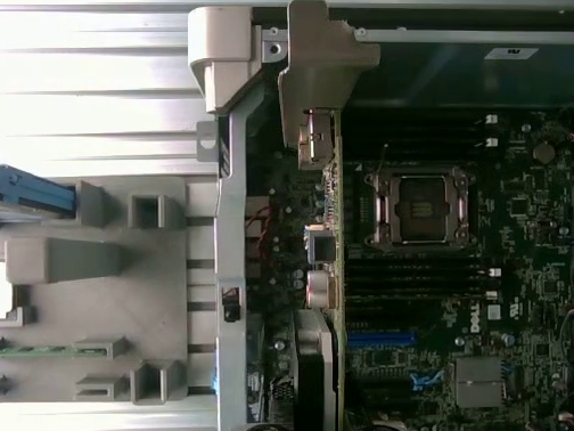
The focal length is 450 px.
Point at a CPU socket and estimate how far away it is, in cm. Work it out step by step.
Position in the image: (423, 206)
Endpoints: (376, 209), (467, 208)
Size in the image = √((467 − 376)² + (209 − 208)²) = 91 px
True size ≈ 8.3 cm
Depth = focal length × true size / size in the image = 450 × 8.3 / 91 = 41.0 cm
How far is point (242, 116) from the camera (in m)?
0.268
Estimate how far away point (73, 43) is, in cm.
41.6
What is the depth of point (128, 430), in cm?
42.1
